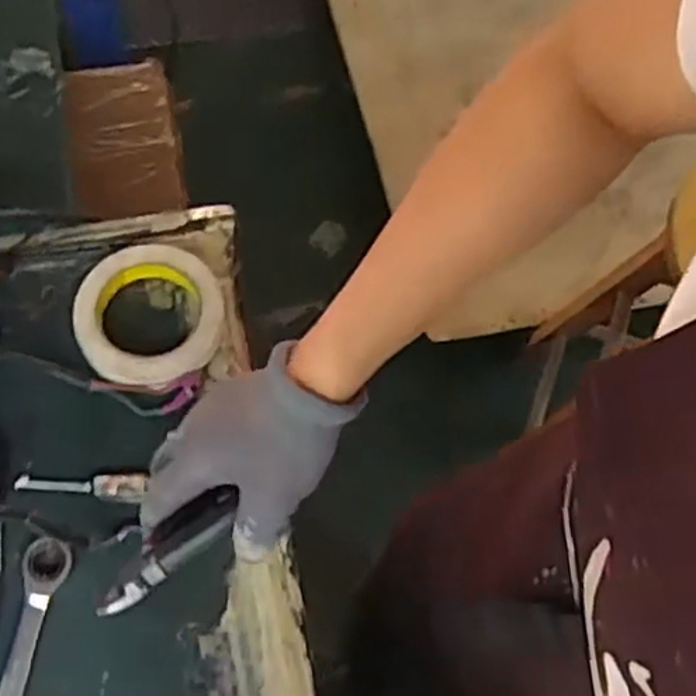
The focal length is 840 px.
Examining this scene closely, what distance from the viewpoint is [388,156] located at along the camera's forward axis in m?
1.63

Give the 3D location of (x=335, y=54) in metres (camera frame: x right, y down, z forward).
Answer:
(-0.031, -0.566, 1.618)

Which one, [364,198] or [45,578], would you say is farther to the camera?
[364,198]

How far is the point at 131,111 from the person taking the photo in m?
1.12

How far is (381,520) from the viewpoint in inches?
55.09

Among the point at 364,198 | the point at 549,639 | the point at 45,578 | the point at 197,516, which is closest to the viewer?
the point at 549,639

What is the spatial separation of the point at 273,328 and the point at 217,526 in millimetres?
1059

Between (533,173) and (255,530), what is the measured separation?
9.13 inches

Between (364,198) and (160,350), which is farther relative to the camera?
(364,198)

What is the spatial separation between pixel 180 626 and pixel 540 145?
1.208ft

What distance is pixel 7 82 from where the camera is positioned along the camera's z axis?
67.6cm

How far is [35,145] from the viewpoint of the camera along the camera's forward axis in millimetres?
694

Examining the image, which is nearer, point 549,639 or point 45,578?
point 549,639

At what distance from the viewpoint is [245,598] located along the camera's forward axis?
56.1 cm

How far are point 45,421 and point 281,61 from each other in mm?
1120

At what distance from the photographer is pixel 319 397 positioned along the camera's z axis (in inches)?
16.59

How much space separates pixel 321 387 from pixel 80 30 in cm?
104.9

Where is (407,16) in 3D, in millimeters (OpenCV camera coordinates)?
(108, -656, 1678)

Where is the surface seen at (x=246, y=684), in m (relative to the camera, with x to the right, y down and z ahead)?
(-0.067, 0.216, 0.539)

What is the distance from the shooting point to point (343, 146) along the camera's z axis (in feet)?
5.19

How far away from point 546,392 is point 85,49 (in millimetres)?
877

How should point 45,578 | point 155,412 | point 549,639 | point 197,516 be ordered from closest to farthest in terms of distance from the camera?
point 549,639 < point 197,516 < point 45,578 < point 155,412

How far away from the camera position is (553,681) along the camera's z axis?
40.3 centimetres
